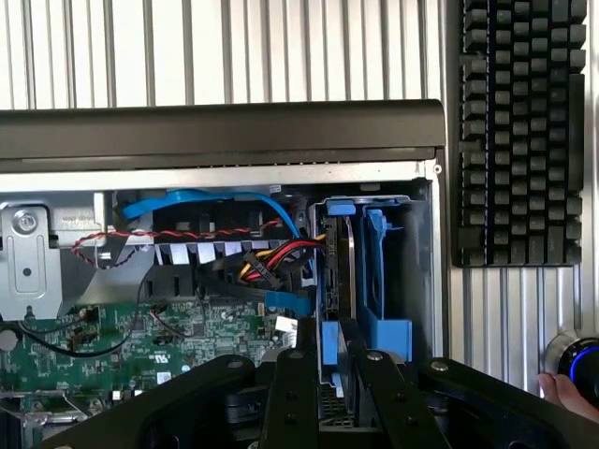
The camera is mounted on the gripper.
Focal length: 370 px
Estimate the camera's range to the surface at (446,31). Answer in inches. About 15 in from the camera.
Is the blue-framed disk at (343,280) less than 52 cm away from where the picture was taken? yes
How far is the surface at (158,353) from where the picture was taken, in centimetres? That's 36 cm.
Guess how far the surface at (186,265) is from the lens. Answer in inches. It's 11 in away.
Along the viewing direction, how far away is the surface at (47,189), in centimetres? Close to 21 cm.
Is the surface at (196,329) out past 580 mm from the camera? no
